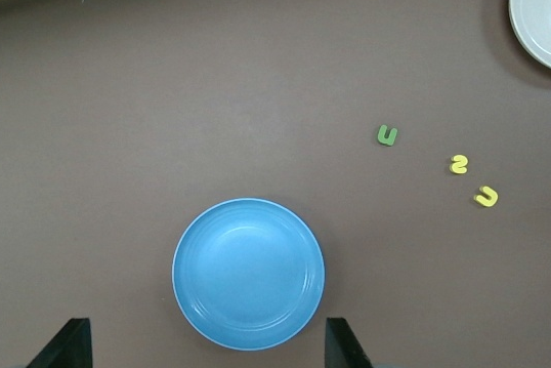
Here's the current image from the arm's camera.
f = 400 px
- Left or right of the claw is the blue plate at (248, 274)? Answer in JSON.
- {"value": "right"}
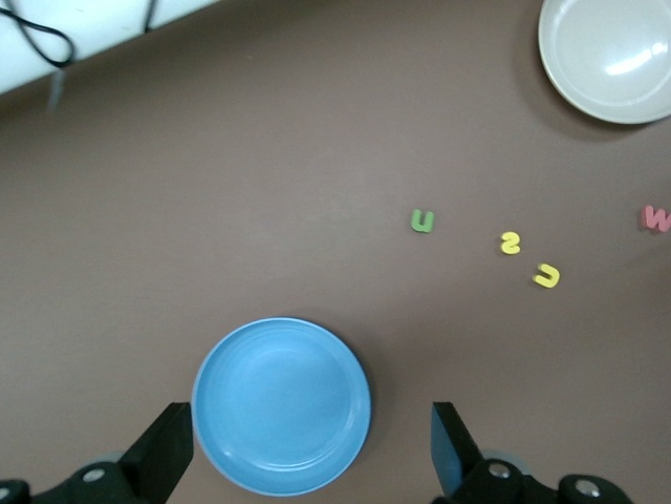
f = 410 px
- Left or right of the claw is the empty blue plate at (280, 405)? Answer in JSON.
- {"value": "left"}
